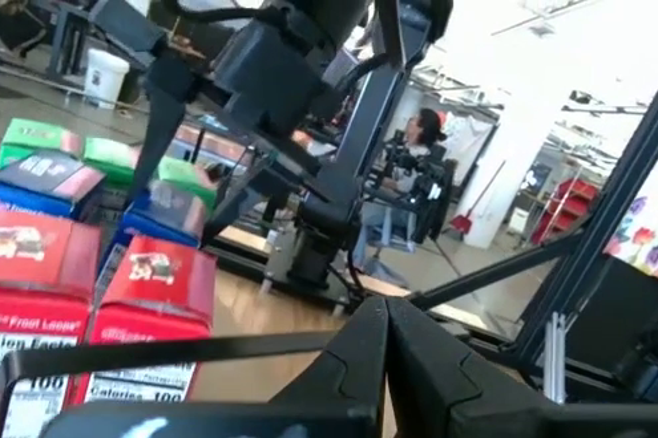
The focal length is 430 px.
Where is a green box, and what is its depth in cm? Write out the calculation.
Position in the image: (32, 134)
Endpoints: (1, 143), (75, 135)
Size in pixels = sqrt((75 - 1)^2 + (143 - 135)^2) = 74 px
Real size ≈ 4.8 cm
Distance = focal length * real size / size in pixels = 430 * 4.8 / 74 = 27.9 cm
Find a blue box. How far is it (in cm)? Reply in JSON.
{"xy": [47, 185], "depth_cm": 22.4}
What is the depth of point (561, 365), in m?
0.62
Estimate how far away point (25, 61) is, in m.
4.69
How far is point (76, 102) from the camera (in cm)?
465.3
